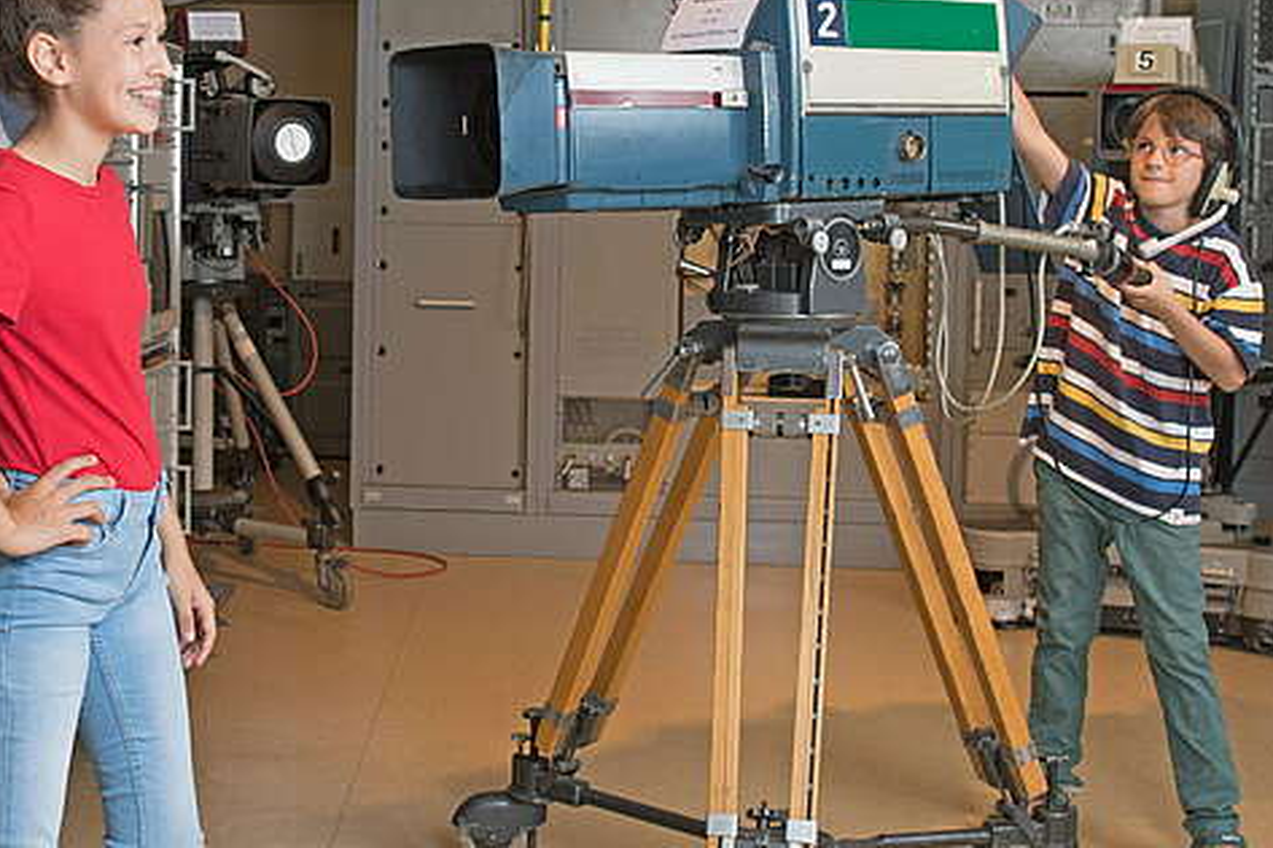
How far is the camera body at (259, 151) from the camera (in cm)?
519.5
